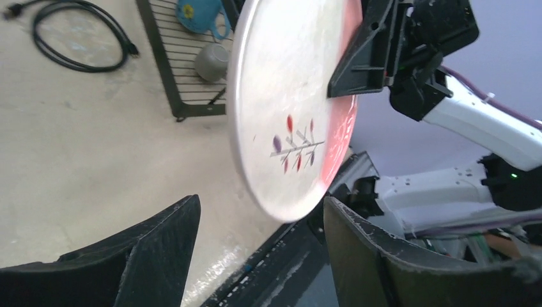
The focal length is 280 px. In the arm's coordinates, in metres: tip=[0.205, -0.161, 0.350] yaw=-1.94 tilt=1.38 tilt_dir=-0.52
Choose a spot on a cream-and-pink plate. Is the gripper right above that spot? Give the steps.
Cream-and-pink plate: at (290, 125)
Spot straight below the gripper: (119, 260)
Error right in the picture ≈ 0.034 m
Error up in the picture ≈ 0.070 m
Picture right, in the arm's axes = (cos(yaw), sin(yaw)) = (cos(-1.94), sin(-1.94)) = (-0.361, -0.933)
Picture up, in the arm's axes = (-sin(yaw), cos(yaw)) = (0.933, -0.361)
Move = error right · picture right + error up · picture up = 0.034 · (-0.361, -0.933) + 0.070 · (0.933, -0.361) = (0.053, -0.057) m
New position = tip + move = (0.205, -0.161) + (0.053, -0.057) = (0.258, -0.218) m
Length of the move = √(0.053² + (-0.057)²) = 0.078 m
Lined up (within 0.02 m)? 0.078 ≥ 0.02, so no
